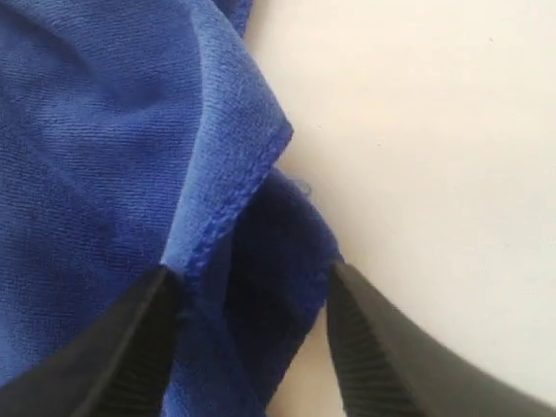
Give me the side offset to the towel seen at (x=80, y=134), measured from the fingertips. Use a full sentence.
Lining my fingers up with the towel seen at (x=80, y=134) takes a sideways move of 2.2 in to the left.

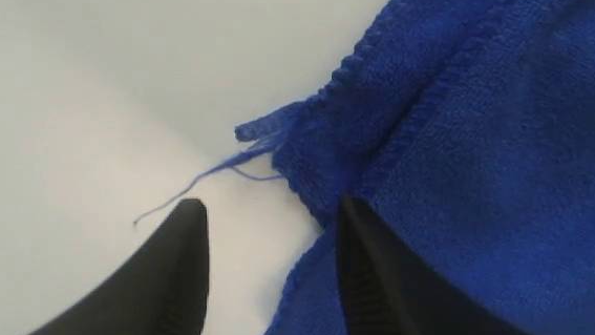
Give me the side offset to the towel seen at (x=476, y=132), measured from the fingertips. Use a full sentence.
Lining my fingers up with the towel seen at (x=476, y=132) takes a sideways move of 2.2 in to the right.

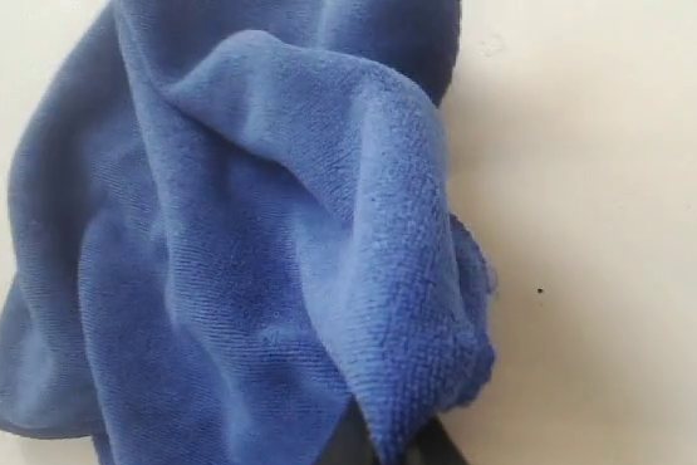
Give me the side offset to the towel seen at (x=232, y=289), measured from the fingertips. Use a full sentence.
Lining my fingers up with the towel seen at (x=232, y=289) takes a sideways move of 1.7 in to the left.

